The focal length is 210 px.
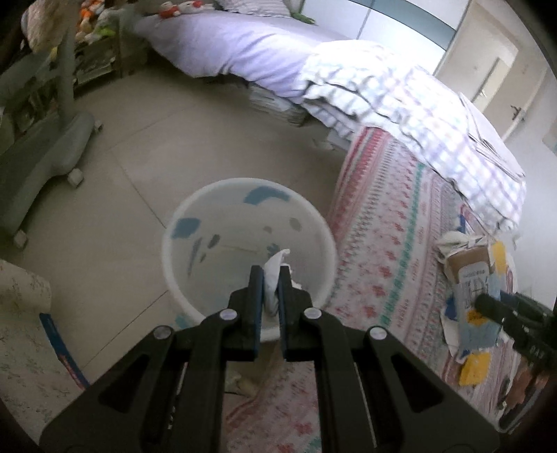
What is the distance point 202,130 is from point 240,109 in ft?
0.749

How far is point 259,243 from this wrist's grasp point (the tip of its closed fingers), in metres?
0.227

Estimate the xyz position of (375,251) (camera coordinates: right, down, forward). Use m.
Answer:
(0.130, 0.039, 0.239)

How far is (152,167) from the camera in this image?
60.3 cm

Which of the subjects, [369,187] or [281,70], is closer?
[369,187]

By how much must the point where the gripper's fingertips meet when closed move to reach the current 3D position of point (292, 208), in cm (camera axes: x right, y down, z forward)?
(2.8, -4.8, 14.1)

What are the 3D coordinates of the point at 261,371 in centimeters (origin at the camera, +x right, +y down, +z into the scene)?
(-1.8, 33.1, 38.0)

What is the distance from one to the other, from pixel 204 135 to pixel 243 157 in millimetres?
183

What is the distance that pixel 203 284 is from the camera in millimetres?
324

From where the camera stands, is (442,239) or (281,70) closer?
(442,239)

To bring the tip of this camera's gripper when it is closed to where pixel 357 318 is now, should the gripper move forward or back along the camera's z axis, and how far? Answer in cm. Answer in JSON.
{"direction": "forward", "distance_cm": 6.0}

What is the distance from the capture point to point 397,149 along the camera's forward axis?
1.263ft

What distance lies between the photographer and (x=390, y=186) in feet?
1.033

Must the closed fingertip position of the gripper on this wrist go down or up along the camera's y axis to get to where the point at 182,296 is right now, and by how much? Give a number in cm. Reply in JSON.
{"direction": "down", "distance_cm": 3.4}

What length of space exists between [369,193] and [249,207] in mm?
174

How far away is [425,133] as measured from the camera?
33.3 centimetres

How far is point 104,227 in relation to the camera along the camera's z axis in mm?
466

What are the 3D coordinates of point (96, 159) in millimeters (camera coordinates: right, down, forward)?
(-626, -217, 563)

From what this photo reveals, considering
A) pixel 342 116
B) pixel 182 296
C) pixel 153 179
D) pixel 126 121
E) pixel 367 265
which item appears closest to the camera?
pixel 182 296

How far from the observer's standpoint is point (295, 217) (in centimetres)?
27.7

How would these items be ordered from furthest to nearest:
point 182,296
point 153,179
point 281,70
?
point 153,179 → point 281,70 → point 182,296

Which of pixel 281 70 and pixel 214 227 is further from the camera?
pixel 281 70

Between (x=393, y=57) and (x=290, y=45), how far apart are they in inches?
11.74

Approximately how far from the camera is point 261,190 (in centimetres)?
26.9

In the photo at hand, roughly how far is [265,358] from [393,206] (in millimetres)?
392

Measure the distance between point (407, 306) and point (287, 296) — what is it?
214 millimetres

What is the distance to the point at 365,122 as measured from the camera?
0.406 m
